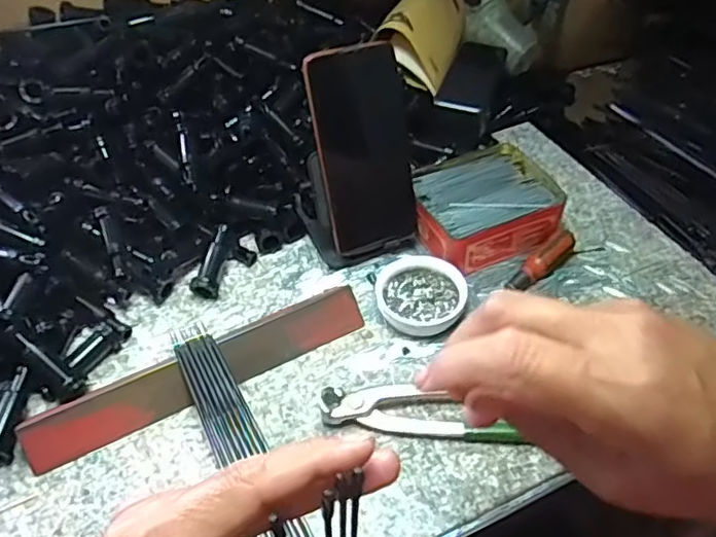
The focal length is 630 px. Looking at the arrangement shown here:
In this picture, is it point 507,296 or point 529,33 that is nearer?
point 507,296

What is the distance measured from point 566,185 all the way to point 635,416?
0.49 meters

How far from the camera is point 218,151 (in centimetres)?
59.8

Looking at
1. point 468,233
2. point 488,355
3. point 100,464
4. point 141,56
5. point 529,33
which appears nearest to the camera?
point 488,355

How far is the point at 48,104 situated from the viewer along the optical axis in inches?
23.63

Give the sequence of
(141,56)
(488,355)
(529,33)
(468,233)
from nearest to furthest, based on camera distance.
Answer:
(488,355) < (468,233) < (141,56) < (529,33)

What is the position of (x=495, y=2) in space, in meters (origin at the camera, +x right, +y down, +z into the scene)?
(0.176, -0.340, 0.808)

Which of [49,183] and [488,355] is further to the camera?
[49,183]

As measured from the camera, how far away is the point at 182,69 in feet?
2.07

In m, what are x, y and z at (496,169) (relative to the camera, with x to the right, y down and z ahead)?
(0.133, -0.096, 0.609)

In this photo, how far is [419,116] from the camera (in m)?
0.66

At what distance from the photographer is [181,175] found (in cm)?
57.0

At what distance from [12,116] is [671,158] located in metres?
0.64

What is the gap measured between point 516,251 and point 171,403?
12.59 inches

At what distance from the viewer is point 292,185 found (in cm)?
61.9

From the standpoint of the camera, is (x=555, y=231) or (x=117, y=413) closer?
(x=117, y=413)

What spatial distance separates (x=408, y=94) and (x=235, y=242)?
0.25m

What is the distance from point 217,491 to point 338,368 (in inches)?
12.02

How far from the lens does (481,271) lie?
0.56 meters

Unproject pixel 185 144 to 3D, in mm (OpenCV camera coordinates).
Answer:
(-157, -113, 578)

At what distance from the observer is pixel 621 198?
63.8 centimetres

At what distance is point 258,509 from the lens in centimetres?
19.6

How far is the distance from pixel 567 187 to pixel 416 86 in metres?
0.19
